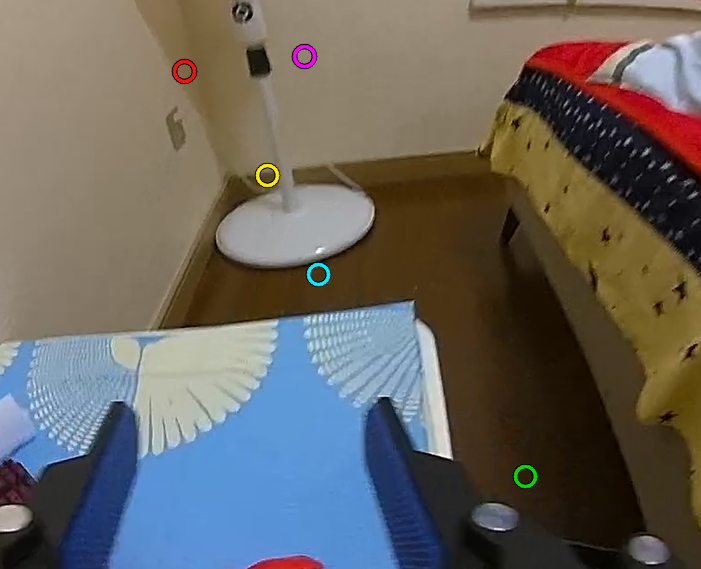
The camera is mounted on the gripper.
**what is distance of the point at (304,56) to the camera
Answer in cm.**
130.9 cm

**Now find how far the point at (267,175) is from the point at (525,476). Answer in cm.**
107.5 cm

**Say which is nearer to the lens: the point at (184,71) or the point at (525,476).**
The point at (525,476)

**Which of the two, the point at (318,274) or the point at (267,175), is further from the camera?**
The point at (267,175)

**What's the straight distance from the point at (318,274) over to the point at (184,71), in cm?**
61.4 cm

